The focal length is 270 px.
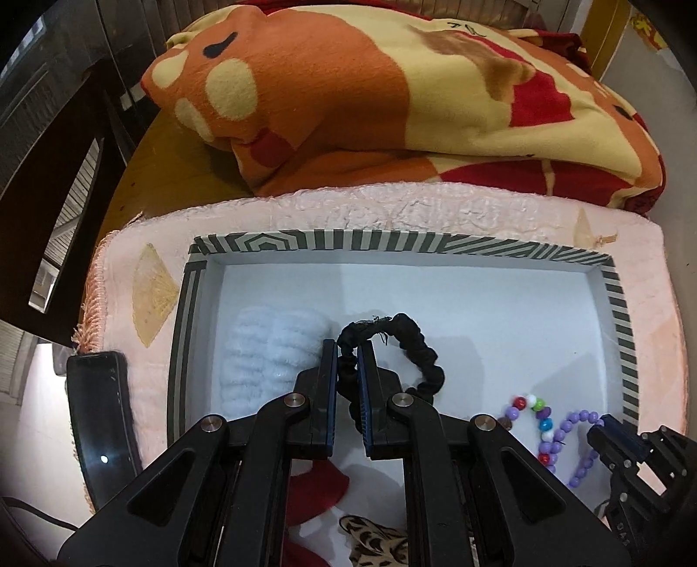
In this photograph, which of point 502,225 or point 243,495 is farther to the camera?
point 502,225

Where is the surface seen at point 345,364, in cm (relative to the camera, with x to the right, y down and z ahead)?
(0.0, 3.9, 13.2)

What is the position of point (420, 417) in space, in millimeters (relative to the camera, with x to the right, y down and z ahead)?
(22, 38, 69)

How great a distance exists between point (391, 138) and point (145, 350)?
216mm

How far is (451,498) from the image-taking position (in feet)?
0.131

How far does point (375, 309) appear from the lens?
0.522ft

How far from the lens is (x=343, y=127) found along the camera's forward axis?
138mm

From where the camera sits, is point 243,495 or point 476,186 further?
point 476,186

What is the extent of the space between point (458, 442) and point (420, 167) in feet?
0.552

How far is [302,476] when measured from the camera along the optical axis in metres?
0.110

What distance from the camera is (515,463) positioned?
47 mm

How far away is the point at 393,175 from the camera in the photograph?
16.9 centimetres

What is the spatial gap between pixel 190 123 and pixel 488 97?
19.0 cm

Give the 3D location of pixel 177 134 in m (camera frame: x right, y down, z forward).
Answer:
(-0.201, -0.182, 0.237)

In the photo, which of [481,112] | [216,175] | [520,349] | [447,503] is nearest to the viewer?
[447,503]

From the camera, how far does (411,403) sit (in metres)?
0.076

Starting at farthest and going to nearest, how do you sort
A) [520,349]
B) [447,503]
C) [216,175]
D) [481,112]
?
[216,175]
[520,349]
[481,112]
[447,503]

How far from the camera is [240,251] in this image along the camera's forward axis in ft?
0.489

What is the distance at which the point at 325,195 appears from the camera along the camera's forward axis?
157 millimetres

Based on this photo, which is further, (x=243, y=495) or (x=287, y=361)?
(x=287, y=361)

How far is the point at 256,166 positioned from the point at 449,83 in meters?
0.130

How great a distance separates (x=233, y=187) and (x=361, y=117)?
12.8 centimetres

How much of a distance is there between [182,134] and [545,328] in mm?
407
